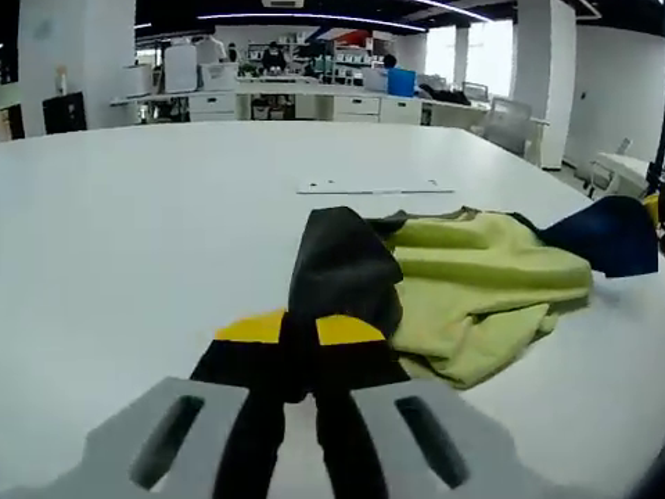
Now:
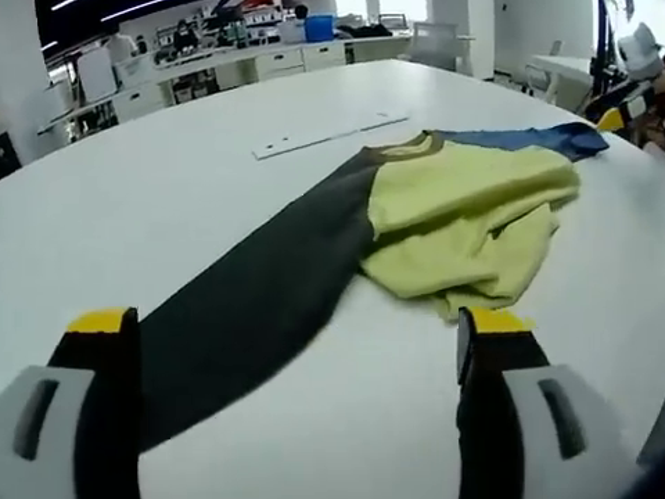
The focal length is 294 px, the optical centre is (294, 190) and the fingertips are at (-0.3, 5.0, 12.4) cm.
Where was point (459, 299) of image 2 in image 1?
[409, 364]
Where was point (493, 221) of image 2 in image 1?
[480, 305]
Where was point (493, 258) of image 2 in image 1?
[458, 340]
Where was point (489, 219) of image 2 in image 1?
[479, 303]
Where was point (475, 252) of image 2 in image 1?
[444, 330]
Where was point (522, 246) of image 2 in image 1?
[498, 339]
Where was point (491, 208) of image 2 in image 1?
[488, 294]
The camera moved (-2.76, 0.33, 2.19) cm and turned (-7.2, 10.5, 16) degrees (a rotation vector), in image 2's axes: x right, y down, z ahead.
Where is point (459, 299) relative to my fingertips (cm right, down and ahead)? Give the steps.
Match in image 1: (409, 364)
Lens distortion: too large to triangulate
Depth by eye ≈ 17.7 cm
Right of the camera ≈ 11.9 cm
Down from the camera ≈ 7.9 cm
From the fingertips = (right, down, depth) − fingertips = (11.9, 7.9, 17.7) − (-0.3, 5.0, 12.4) = (12.2, 2.9, 5.3) cm
Between the fingers? no
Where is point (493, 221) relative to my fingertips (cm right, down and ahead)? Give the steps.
Match in image 1: (480, 305)
Lens distortion: too large to triangulate
Depth by eye ≈ 23.0 cm
Right of the camera ≈ 18.9 cm
Down from the camera ≈ 2.9 cm
From the fingertips = (right, down, depth) − fingertips = (18.9, 2.9, 23.0) − (-0.3, 5.0, 12.4) = (19.2, -2.1, 10.6) cm
Between the fingers? no
